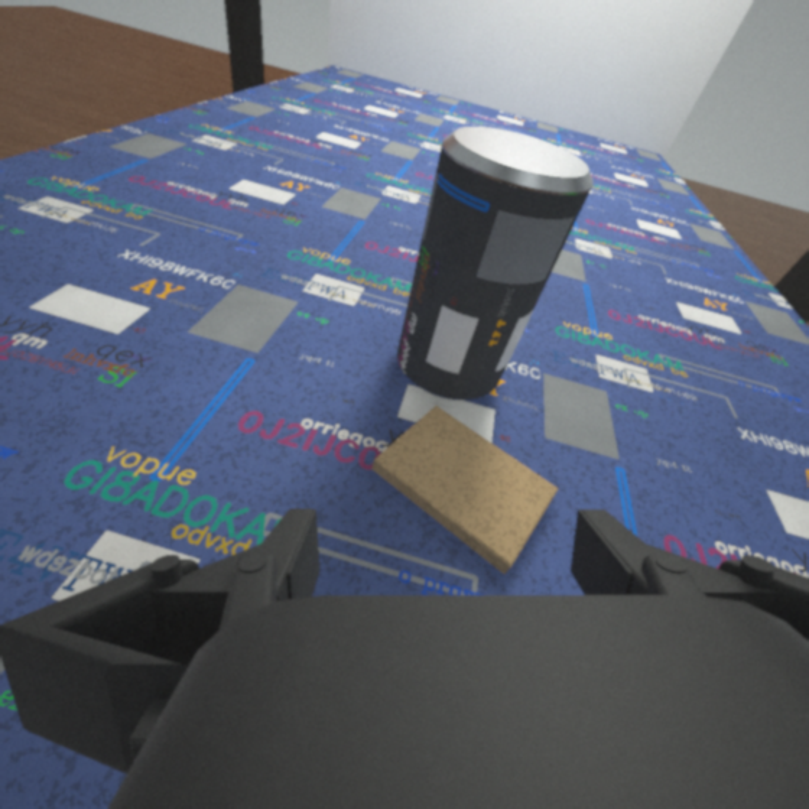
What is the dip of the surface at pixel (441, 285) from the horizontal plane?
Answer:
90°.
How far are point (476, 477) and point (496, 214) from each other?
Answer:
113 mm.
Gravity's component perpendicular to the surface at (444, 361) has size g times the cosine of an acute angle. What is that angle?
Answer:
90°.
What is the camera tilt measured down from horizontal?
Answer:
45°.
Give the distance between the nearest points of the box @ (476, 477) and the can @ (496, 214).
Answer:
12 mm.
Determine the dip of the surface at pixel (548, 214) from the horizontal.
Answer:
90°.
